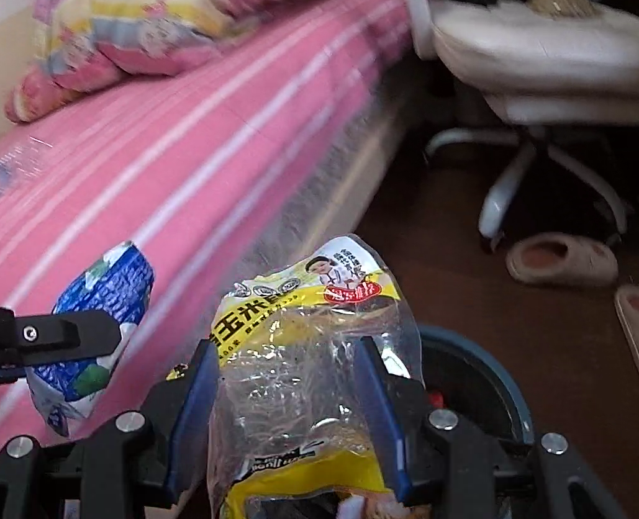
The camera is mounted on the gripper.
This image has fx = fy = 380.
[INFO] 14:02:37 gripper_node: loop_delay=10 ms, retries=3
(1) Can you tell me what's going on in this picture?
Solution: Black gripper jaws are around a clear and yellow plastic package above a dark bin, with another gripper holding a blue wrapper beside a bed and an office chair in the background.
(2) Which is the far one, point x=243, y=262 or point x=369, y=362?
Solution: Point x=243, y=262.
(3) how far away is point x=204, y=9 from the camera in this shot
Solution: 55.5 centimetres.
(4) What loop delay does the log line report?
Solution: 10 ms
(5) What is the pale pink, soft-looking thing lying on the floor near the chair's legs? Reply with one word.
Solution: Slipper
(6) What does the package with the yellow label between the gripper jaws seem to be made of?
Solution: It seems to be made of thin, clear plastic with printed areas.
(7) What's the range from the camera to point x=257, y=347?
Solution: 13.4 centimetres.
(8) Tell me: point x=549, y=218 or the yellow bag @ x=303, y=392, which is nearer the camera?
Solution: The yellow bag @ x=303, y=392.
